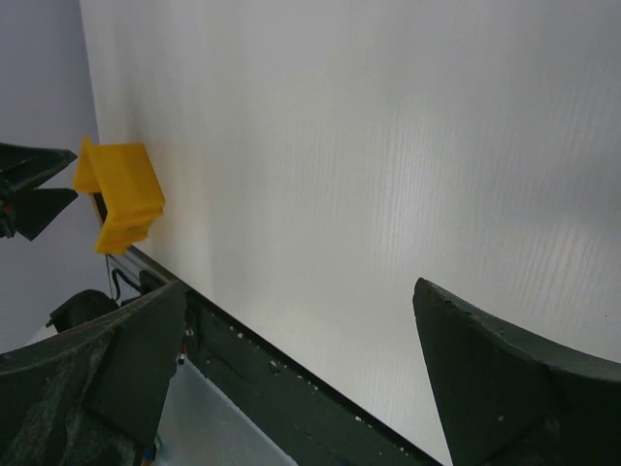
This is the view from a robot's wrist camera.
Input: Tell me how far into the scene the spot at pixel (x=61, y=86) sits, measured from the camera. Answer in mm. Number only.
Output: 688
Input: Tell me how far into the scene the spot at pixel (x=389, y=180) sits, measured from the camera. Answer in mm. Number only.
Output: 267
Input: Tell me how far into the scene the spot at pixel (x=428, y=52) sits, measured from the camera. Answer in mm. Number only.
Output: 228
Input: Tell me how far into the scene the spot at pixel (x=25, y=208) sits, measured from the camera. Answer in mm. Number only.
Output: 457
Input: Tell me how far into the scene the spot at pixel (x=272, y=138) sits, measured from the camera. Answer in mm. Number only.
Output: 348
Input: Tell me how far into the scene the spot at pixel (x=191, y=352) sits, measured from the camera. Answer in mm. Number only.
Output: 578
